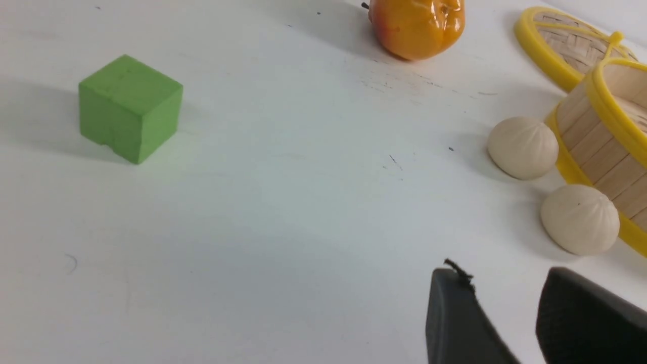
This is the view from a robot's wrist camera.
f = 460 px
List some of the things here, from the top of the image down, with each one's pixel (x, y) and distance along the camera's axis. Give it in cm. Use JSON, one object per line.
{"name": "orange pumpkin", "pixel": [414, 30], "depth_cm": 38.0}
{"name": "yellow wooden basket", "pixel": [565, 47], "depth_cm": 54.3}
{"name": "green block", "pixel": [128, 106], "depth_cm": 21.3}
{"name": "yellow wooden basket", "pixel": [600, 128], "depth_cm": 36.3}
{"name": "beige round object", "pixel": [523, 148], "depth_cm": 34.0}
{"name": "beige round object", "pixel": [581, 219], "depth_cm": 30.5}

